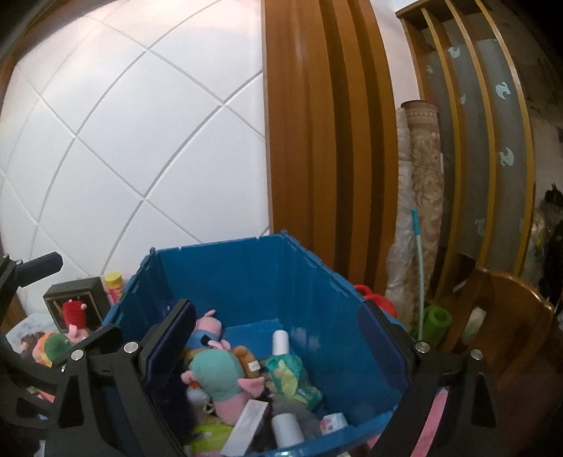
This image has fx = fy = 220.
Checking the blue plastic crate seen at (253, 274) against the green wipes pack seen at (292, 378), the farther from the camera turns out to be the blue plastic crate.
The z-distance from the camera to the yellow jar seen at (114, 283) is 22.7 inches.
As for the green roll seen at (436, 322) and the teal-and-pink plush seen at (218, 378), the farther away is the green roll.
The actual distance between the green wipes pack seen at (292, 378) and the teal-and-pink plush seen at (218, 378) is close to 5.9 inches.
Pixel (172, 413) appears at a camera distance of 11.0 inches.
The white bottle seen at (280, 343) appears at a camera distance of 21.7 inches.
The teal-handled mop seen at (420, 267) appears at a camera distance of 31.2 inches.
